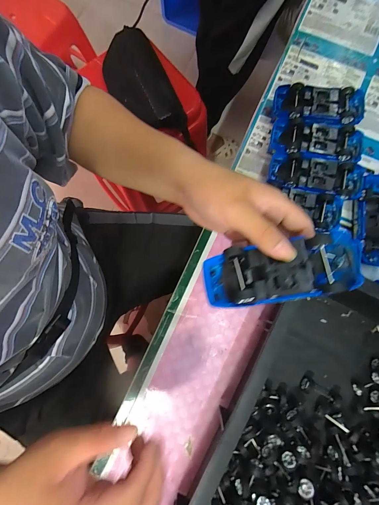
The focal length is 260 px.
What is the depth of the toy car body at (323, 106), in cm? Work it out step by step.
Opposite edges: (272, 103), (364, 104)
True span ≈ 14.6 cm
Span in pixels = √((364 − 272)² + (104 − 103)²) = 92 px
Depth = focal length × true span / span in pixels = 260 × 14.6 / 92 = 41.3 cm
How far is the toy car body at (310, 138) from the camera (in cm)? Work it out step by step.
Opposite edges: (270, 135), (362, 144)
True span ≈ 14.4 cm
Span in pixels = √((362 − 270)² + (144 − 135)²) = 92 px
Depth = focal length × true span / span in pixels = 260 × 14.4 / 92 = 40.7 cm
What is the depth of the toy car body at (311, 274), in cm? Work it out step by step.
Opposite edges: (203, 284), (360, 256)
True span ≈ 14.4 cm
Span in pixels = √((360 − 203)² + (284 − 256)²) = 159 px
Depth = focal length × true span / span in pixels = 260 × 14.4 / 159 = 23.5 cm
